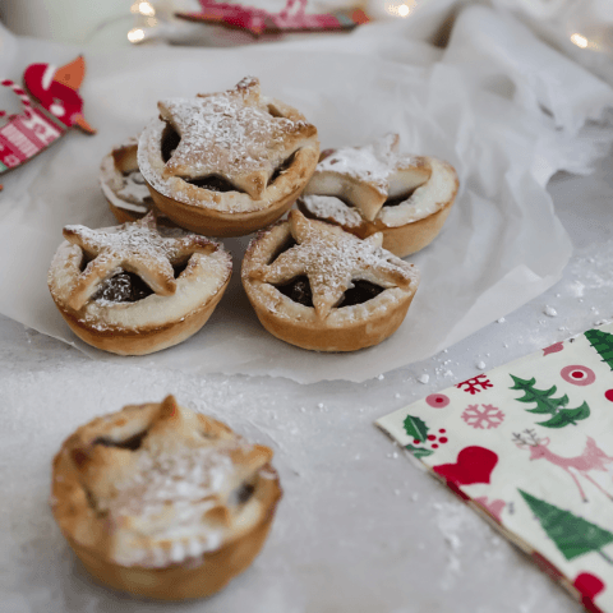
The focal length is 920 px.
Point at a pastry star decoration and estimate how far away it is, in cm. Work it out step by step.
Pixel: (169, 475)
Opposite edges: (90, 488), (271, 457)
Size in pixels = sqrt((271 - 90)^2 + (488 - 457)^2) = 184 px
Physical size: about 5.5 cm
Distance from the camera = focal length * physical size / size in pixels = 920 * 5.5 / 184 = 27.5 cm
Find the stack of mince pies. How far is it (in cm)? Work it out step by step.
Pixel: (248, 196)
Opposite edges: (56, 253), (451, 203)
Size in pixels = sqrt((451 - 56)^2 + (253 - 203)^2) = 398 px
Physical size: about 15.6 cm
Distance from the camera = focal length * physical size / size in pixels = 920 * 15.6 / 398 = 36.1 cm
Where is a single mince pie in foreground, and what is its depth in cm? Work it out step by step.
Pixel: (164, 501)
Opposite edges: (54, 480), (271, 519)
Size in pixels = sqrt((271 - 54)^2 + (519 - 480)^2) = 220 px
Physical size: about 6.5 cm
Distance from the camera = focal length * physical size / size in pixels = 920 * 6.5 / 220 = 27.2 cm
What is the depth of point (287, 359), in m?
0.361
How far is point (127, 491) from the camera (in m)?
0.273
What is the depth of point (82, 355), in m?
0.358
